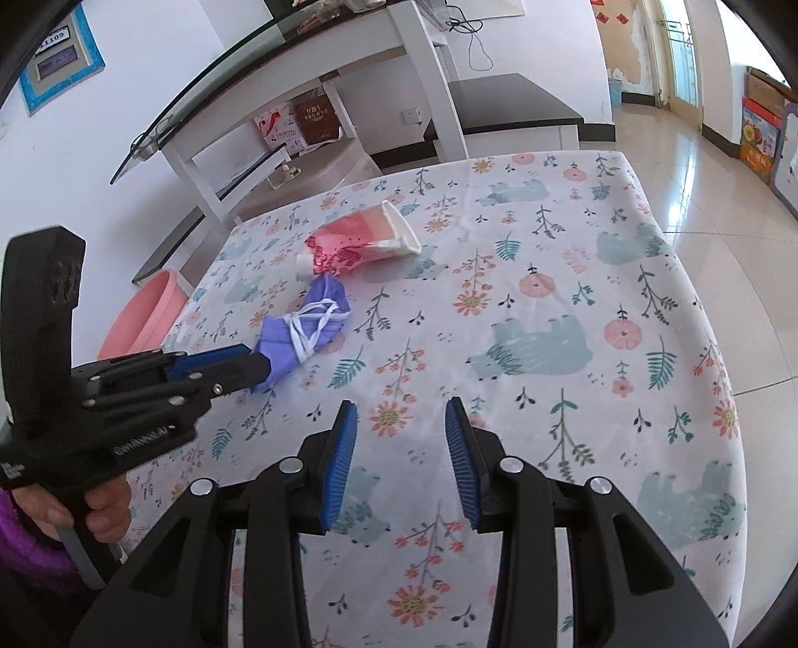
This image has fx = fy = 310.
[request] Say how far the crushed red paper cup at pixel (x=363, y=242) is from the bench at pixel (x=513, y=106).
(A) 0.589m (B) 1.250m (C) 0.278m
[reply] (A) 0.589m
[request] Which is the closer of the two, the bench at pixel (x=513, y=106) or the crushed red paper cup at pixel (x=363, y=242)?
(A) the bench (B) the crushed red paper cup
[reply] (B) the crushed red paper cup
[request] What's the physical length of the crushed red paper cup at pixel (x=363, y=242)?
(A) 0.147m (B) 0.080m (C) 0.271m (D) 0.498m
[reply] (B) 0.080m
